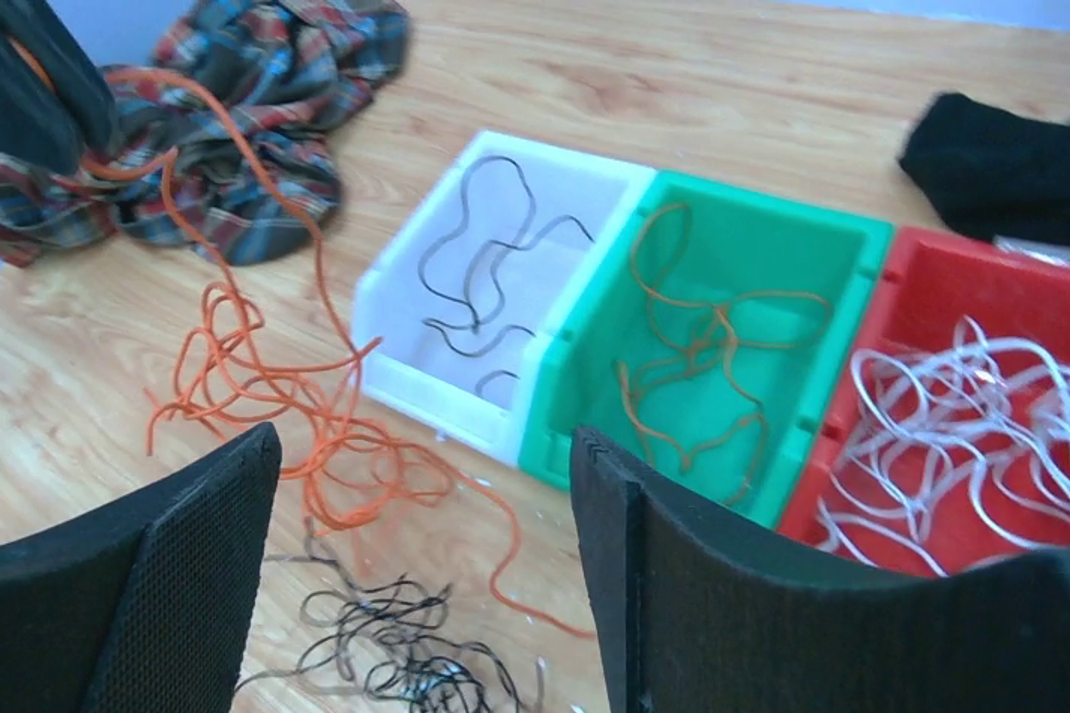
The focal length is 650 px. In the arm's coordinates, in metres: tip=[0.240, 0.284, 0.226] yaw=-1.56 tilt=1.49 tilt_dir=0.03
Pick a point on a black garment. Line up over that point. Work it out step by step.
Black garment: pixel (998, 165)
Where the gripper would land: (536, 640)
Error right in the picture ≈ 0.273 m
Error up in the picture ≈ 0.213 m
Picture right, in the arm's axes = (cos(yaw), sin(yaw)) = (cos(-1.56), sin(-1.56)) = (0.011, -1.000)
Picture up, in the arm's axes = (-sin(yaw), cos(yaw)) = (1.000, 0.011)
Move = error right × picture right + error up × picture up = 0.273 × (0.011, -1.000) + 0.213 × (1.000, 0.011) = (0.216, -0.271) m
Goal = tip + move = (0.240, 0.284) + (0.216, -0.271) = (0.456, 0.013) m
Length of the move = √(0.216² + (-0.271)²) = 0.347 m
Already lined up (within 0.02 m)? 0.347 ≥ 0.02, so no
